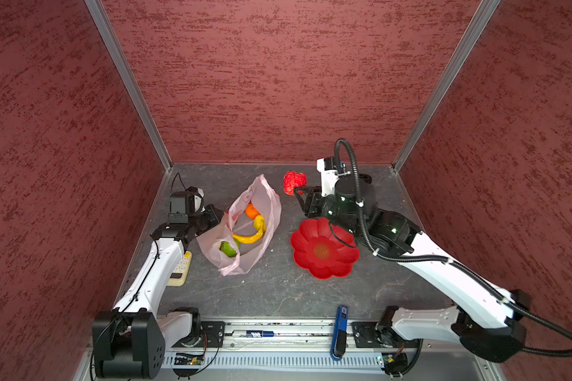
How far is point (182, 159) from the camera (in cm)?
125.3
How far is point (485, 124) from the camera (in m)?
0.766
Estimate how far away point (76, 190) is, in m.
0.686
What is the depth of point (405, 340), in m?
0.625
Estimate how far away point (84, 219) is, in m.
0.718
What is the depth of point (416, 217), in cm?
111.2
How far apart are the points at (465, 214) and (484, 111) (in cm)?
34.6
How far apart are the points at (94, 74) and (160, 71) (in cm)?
21.4
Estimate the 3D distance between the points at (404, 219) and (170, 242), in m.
0.499
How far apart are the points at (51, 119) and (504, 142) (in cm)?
124.5
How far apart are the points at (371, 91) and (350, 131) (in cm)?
19.9
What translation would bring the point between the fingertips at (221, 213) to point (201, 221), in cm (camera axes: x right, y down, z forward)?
-2.8, 1.2, -13.9
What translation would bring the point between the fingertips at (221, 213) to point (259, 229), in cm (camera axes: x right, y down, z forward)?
13.0, 7.3, 9.1
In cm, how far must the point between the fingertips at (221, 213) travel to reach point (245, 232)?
17.6
